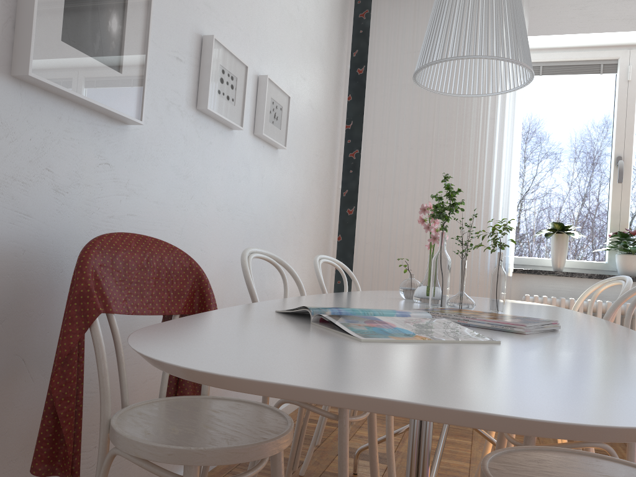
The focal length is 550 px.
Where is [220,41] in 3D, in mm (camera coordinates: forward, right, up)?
(2055, -363, 772)

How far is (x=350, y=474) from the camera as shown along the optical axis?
232cm

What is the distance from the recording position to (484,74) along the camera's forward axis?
356cm

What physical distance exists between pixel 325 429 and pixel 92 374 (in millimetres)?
1639

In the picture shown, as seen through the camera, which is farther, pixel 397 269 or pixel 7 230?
pixel 397 269

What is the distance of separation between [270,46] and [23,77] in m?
1.55

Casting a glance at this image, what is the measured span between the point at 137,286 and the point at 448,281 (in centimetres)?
90

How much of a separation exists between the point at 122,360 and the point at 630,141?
3.50 meters

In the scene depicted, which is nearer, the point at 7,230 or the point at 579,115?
the point at 7,230

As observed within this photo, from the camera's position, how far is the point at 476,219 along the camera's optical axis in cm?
354

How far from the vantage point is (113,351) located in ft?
5.40

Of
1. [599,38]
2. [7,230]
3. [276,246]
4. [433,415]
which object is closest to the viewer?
[433,415]

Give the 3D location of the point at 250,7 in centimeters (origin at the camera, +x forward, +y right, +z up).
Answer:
(239, -29, 104)

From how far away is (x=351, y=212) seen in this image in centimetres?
387

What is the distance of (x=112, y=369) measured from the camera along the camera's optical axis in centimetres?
164

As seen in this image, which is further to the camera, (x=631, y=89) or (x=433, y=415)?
(x=631, y=89)

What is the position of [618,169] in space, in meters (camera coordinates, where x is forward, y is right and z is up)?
(3.51, 1.92, 0.50)

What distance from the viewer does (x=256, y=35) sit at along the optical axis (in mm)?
2466

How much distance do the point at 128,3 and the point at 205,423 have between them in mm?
1152

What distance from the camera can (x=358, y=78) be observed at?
392cm

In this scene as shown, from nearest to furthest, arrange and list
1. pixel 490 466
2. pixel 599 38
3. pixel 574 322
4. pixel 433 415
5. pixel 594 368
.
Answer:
pixel 433 415
pixel 594 368
pixel 490 466
pixel 574 322
pixel 599 38

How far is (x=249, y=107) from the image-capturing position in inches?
96.3

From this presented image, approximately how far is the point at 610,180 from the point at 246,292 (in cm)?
258
